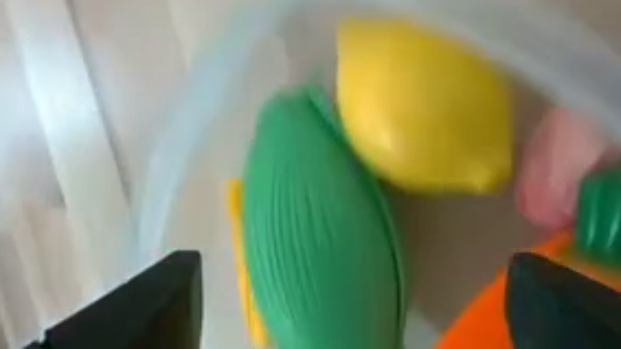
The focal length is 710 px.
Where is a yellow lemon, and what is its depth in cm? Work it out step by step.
Location: (420, 106)
Edges: (336, 106), (514, 106)
Apparent span = 514 - 336 = 178 px
Physical span: about 4.9 cm
Distance = focal length * physical span / apparent span = 710 * 4.9 / 178 = 19.5 cm
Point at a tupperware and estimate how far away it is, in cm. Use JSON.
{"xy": [464, 262], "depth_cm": 23.1}
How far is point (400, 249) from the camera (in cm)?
21.3
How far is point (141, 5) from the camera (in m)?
0.30
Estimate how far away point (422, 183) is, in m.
0.20
